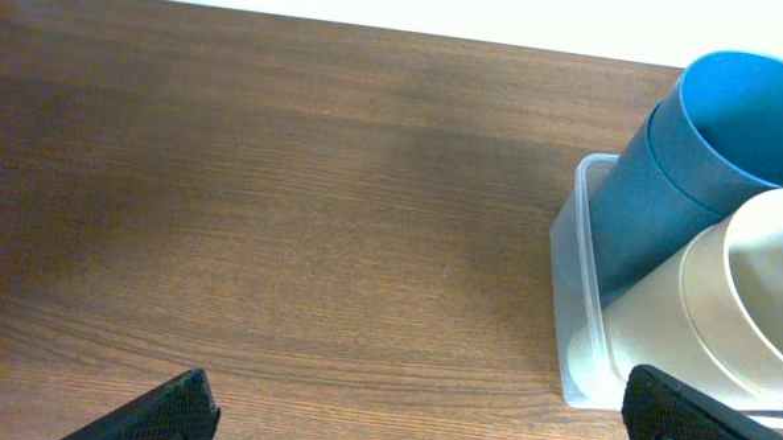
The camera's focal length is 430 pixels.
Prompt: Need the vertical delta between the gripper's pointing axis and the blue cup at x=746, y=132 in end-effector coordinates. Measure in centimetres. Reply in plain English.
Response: To bring the jaws onto the blue cup at x=746, y=132 vertically in the wrist view, the gripper should travel 1.5 centimetres up.

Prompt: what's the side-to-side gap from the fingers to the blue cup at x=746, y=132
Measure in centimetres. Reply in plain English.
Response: The side-to-side move that centers the gripper on the blue cup at x=746, y=132 is 20.2 centimetres right.

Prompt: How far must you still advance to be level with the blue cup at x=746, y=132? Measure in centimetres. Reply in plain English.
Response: The forward offset of the blue cup at x=746, y=132 from the gripper's fingertips along the gripper's axis is 19.6 centimetres.

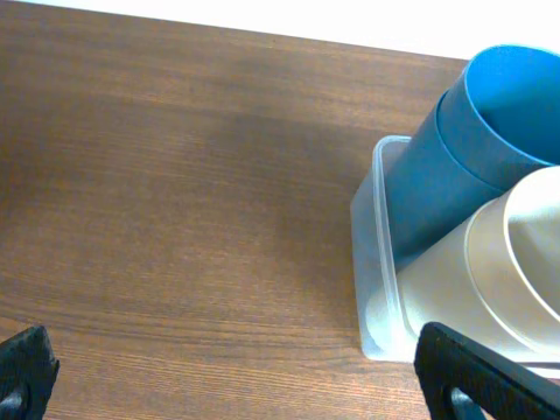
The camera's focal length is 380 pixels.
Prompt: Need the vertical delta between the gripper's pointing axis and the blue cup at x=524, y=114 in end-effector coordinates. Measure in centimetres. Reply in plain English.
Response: To bring the jaws onto the blue cup at x=524, y=114 vertically in the wrist view, the gripper should travel 1.7 centimetres up.

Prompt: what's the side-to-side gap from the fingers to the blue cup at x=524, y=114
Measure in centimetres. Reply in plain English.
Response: The side-to-side move that centers the gripper on the blue cup at x=524, y=114 is 20.1 centimetres right.

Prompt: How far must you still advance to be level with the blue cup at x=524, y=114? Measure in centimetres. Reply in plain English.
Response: The forward offset of the blue cup at x=524, y=114 from the gripper's fingertips along the gripper's axis is 19.7 centimetres.

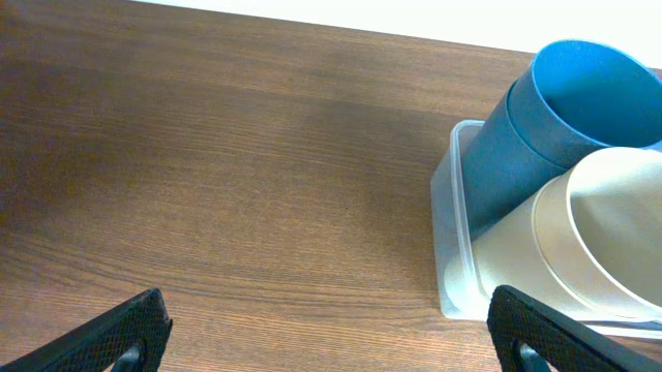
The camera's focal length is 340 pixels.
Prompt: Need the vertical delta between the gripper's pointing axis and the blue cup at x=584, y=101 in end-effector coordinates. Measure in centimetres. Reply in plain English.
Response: To bring the jaws onto the blue cup at x=584, y=101 vertically in the wrist view, the gripper should travel 1.7 centimetres up.

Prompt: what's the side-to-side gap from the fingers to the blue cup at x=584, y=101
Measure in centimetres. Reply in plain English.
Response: The side-to-side move that centers the gripper on the blue cup at x=584, y=101 is 20.1 centimetres right.

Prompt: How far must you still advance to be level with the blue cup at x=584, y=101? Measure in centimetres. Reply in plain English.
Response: The forward offset of the blue cup at x=584, y=101 from the gripper's fingertips along the gripper's axis is 19.7 centimetres.

